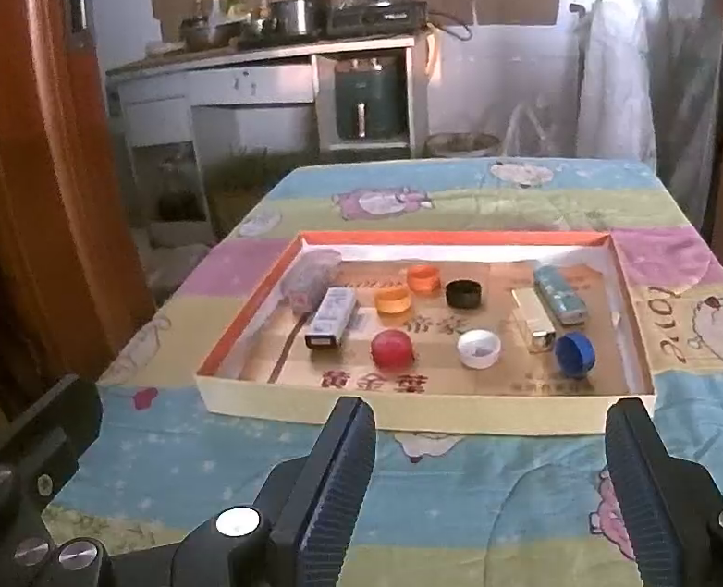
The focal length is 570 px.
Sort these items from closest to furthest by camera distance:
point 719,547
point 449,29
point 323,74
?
point 719,547, point 323,74, point 449,29

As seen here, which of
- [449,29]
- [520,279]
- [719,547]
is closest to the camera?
[719,547]

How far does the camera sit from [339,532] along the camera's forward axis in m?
0.095

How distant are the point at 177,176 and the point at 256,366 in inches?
77.96

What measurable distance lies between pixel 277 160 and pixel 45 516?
6.575 ft

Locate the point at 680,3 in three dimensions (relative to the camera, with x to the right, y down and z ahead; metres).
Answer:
(1.156, -1.114, 1.710)

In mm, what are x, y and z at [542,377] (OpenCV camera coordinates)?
(122, 59, 374)

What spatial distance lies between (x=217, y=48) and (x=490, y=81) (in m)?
1.080

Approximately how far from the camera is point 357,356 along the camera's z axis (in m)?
0.425

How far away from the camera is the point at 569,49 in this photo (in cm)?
201.4

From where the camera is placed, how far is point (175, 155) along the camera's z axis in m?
2.165

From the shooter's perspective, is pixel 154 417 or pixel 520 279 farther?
pixel 520 279

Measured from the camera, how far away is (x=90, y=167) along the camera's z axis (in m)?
0.432

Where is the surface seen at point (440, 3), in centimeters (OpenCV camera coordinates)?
(27.0, -115.2, 205.3)

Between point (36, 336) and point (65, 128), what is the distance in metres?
0.159

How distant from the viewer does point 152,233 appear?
2.344 m

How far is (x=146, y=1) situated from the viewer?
230.5 centimetres

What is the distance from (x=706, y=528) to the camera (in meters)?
0.069

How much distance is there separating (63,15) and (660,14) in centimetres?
213.9

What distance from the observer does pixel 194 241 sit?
90.27 inches

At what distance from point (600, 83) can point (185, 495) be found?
1536 mm

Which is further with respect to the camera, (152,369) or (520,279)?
(520,279)
